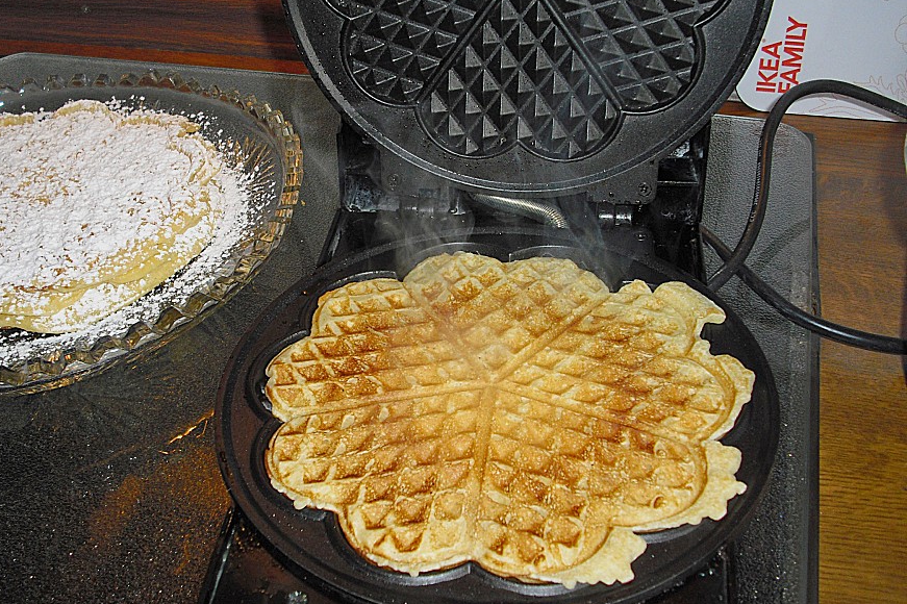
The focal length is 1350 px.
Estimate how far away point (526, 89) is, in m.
0.597
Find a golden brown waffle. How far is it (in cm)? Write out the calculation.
Pixel: (507, 416)
Edges: (274, 411), (732, 420)
Size in pixels = sqrt((732 - 274)^2 + (420 - 411)^2) = 458 px
Real size ≈ 18.2 cm
Distance from the camera = focal length * real size / size in pixels = 1350 * 18.2 / 458 = 53.6 cm
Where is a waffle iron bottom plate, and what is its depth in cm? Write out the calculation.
Pixel: (471, 583)
Edges: (221, 450), (762, 483)
Size in pixels = sqrt((762 - 221)^2 + (483 - 450)^2) = 542 px
Real size ≈ 20.0 cm
Distance from the camera = focal length * real size / size in pixels = 1350 * 20.0 / 542 = 49.8 cm
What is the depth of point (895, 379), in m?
0.600
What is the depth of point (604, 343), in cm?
56.6
